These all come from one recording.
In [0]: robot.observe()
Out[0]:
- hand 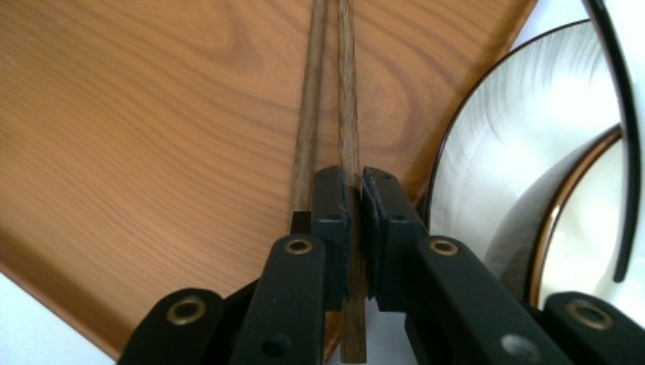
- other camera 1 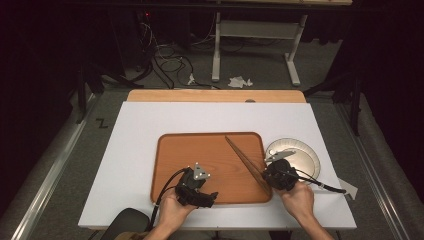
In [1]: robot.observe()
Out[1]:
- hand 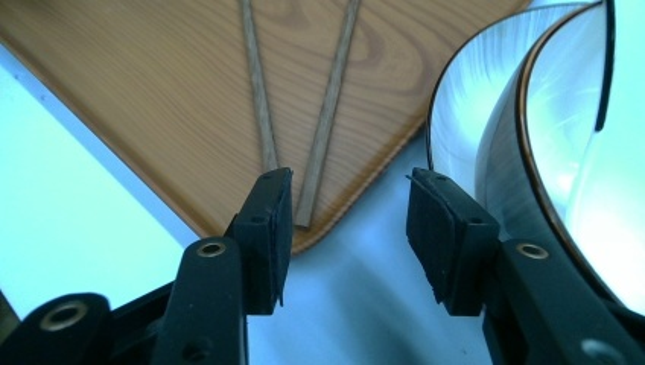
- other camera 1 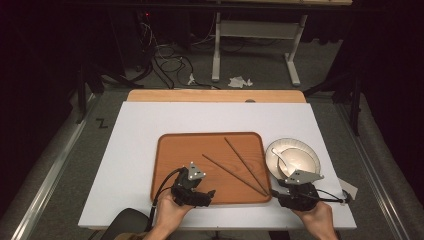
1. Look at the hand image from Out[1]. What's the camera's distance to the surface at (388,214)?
Relative to the camera, the surface at (388,214) sits at a depth of 14.5 cm.
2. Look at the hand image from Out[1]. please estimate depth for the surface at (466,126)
Along the camera's viewing axis, the surface at (466,126) is 14.9 cm out.
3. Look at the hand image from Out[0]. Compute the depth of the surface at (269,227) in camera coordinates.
The estimated depth of the surface at (269,227) from the camera is 13.1 cm.
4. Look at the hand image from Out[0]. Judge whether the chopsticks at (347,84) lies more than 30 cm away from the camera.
no
